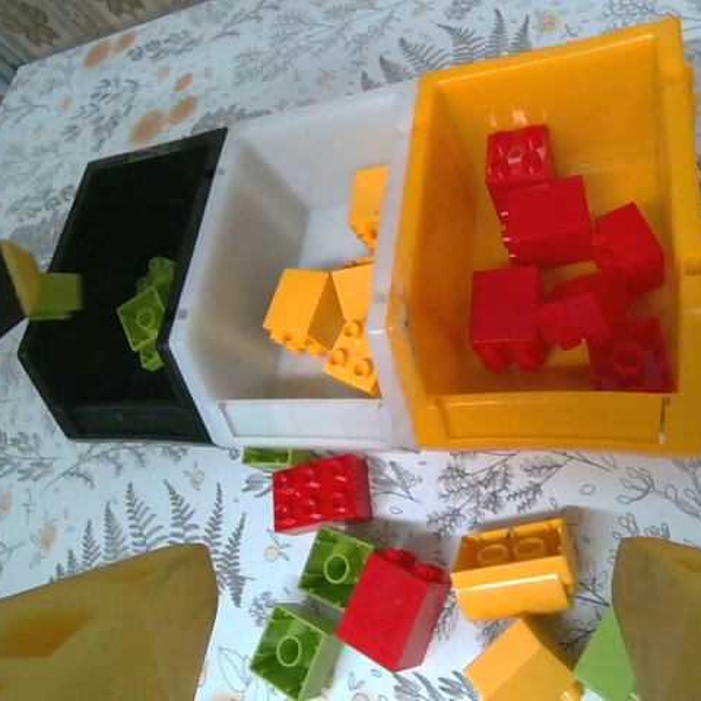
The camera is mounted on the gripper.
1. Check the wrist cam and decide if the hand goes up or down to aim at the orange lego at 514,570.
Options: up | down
down
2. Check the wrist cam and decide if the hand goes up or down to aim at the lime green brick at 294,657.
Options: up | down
down
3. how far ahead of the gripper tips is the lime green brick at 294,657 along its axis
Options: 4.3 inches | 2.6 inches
4.3 inches
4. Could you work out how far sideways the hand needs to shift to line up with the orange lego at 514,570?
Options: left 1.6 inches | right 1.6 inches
right 1.6 inches
